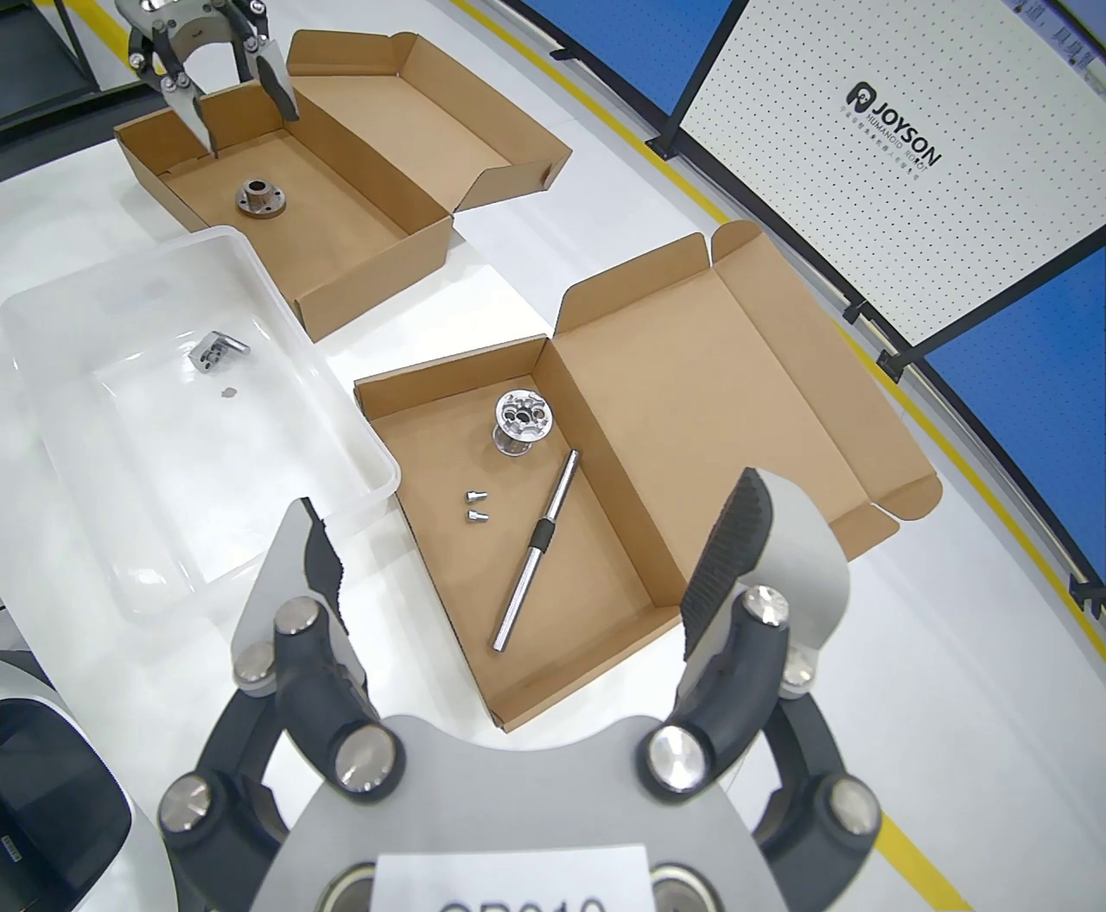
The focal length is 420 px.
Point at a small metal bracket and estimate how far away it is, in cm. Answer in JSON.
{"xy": [215, 351], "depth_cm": 40.2}
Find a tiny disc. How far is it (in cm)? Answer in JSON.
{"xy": [228, 390], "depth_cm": 39.8}
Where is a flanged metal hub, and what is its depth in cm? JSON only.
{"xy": [258, 196], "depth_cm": 47.0}
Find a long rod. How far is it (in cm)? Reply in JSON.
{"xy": [535, 561], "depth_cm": 40.4}
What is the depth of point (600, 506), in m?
0.46
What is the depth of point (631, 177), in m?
1.67
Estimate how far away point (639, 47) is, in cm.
161.1
